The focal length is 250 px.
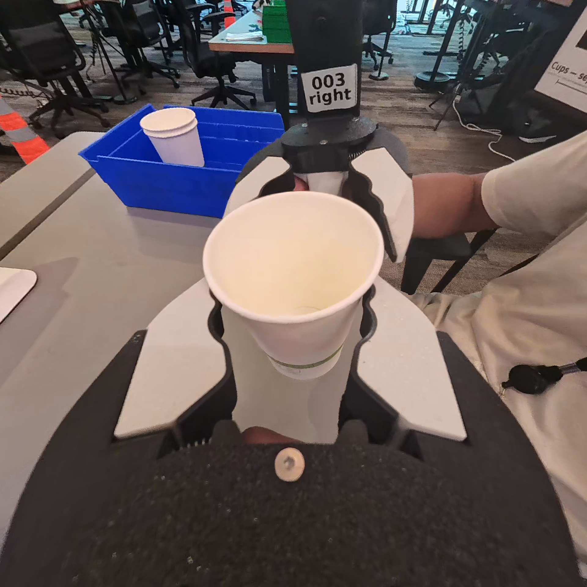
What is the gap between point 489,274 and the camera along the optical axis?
130.6 cm

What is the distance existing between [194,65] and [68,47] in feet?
3.518

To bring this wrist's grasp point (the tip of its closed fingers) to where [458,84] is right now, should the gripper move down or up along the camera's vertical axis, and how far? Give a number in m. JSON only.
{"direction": "up", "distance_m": 2.128}

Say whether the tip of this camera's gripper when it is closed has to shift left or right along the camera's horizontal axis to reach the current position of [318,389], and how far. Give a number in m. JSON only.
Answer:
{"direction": "right", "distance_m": 0.029}

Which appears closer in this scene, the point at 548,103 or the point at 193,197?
the point at 193,197

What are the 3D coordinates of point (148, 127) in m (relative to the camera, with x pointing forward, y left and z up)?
(0.400, 0.235, 0.270)

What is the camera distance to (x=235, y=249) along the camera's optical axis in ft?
0.458

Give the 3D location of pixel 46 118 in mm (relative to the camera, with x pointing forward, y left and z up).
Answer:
(2467, 2473, 1751)

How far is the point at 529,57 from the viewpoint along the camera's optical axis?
1903mm

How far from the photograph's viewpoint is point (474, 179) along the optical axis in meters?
0.383

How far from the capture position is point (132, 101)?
2708mm

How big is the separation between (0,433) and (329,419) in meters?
0.345

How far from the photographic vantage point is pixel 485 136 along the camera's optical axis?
2.209m

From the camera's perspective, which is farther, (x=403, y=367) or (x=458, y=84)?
(x=458, y=84)

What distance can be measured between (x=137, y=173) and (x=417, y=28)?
264.75 inches

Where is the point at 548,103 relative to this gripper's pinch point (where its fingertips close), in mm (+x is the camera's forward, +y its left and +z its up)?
(333, -495, 357)

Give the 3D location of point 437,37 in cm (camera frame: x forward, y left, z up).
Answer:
(421.6, -247.3, 438.4)

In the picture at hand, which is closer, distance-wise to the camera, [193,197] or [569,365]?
[569,365]

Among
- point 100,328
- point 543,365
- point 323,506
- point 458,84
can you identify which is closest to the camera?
point 323,506

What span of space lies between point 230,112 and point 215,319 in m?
0.541

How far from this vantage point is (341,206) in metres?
0.138

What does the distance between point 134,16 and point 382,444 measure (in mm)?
4037

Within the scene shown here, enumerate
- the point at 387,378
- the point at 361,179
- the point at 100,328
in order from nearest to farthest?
the point at 387,378
the point at 361,179
the point at 100,328

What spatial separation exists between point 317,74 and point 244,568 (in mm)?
243

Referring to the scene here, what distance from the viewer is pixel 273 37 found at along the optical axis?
1281 mm

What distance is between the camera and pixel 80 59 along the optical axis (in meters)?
2.034

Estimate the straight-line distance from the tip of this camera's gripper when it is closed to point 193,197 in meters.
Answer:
0.357
